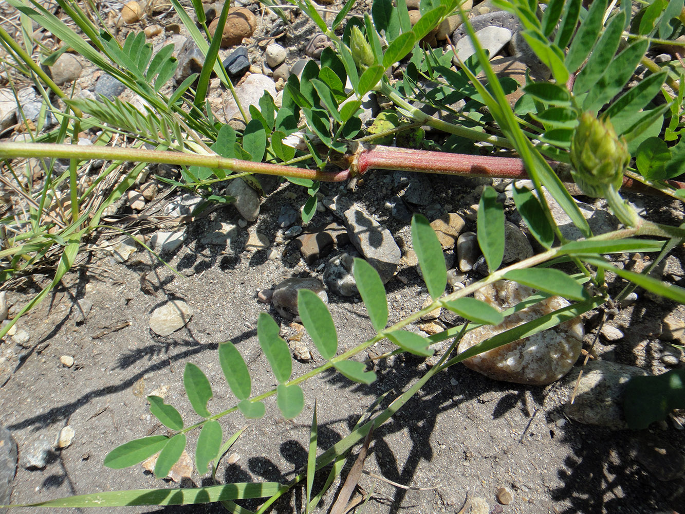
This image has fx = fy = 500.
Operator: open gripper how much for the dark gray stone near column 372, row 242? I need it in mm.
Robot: The dark gray stone near column 372, row 242: about 14 millimetres.
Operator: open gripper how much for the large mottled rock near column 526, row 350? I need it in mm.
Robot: The large mottled rock near column 526, row 350: about 34 millimetres.
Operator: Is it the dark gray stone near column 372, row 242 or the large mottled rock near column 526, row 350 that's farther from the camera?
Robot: Looks like the dark gray stone.
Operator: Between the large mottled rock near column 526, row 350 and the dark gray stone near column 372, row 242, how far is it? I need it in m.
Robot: Best guess: 0.066 metres.
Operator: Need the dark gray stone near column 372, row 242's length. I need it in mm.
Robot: It's 30 millimetres long.
